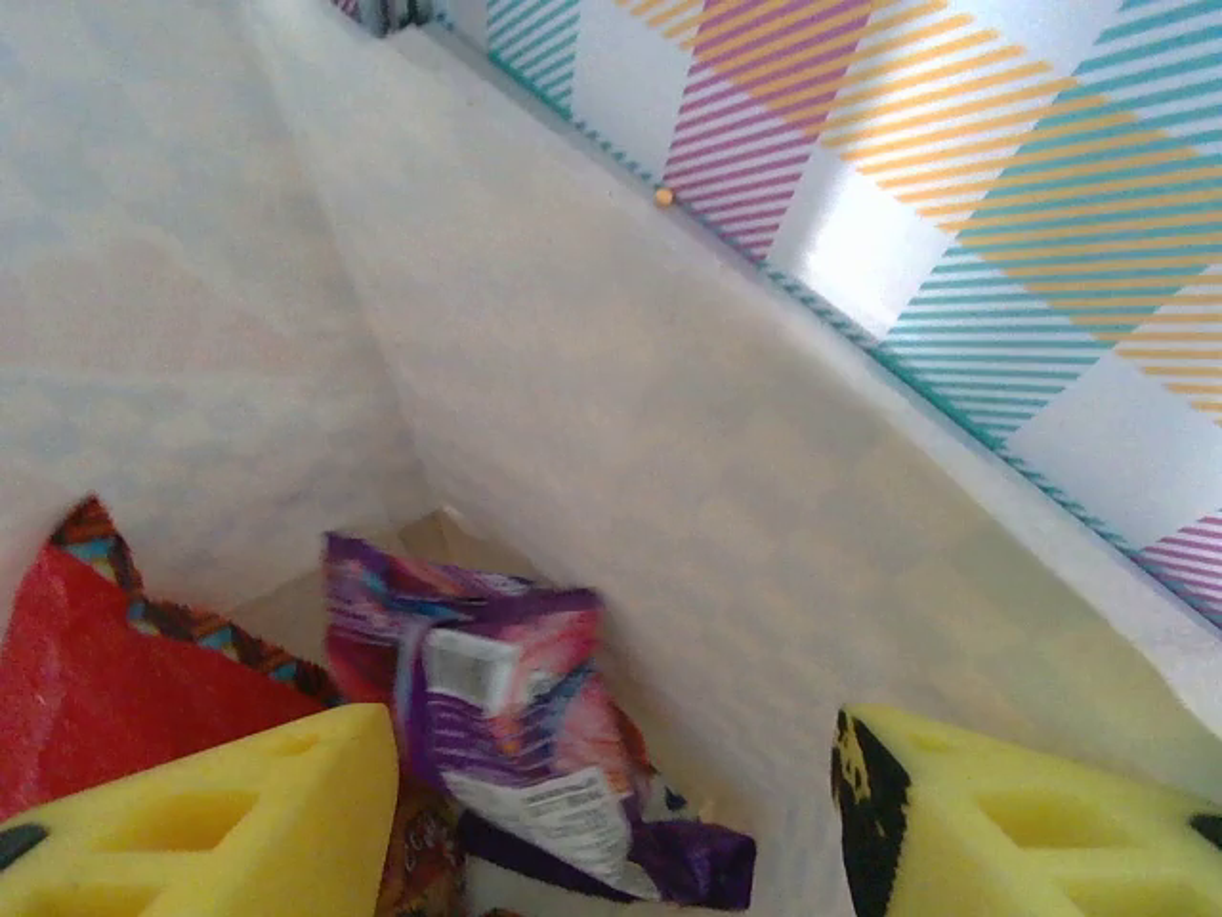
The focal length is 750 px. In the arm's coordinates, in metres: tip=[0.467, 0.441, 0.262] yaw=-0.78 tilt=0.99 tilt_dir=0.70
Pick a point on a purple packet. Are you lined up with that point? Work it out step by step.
Purple packet: at (510, 725)
Going straight down, the gripper lands at: (553, 820)
Offset right in the image ≈ -0.013 m
Offset up in the image ≈ 0.020 m
Image right, in the arm's axes = (cos(yaw), sin(yaw)) = (cos(-0.78), sin(-0.78)) = (0.711, -0.703)
Image up, in the arm's axes = (-sin(yaw), cos(yaw)) = (0.703, 0.711)
Move = offset right × image right + offset up × image up = -0.013 × (0.711, -0.703) + 0.020 × (0.703, 0.711) = (0.005, 0.023) m
Goal = tip + move = (0.467, 0.441) + (0.005, 0.023) = (0.472, 0.464) m
Distance to move = √(0.005² + 0.023²) = 0.024 m
Lined up (within 0.02 m)? 0.024 ≥ 0.02, so no
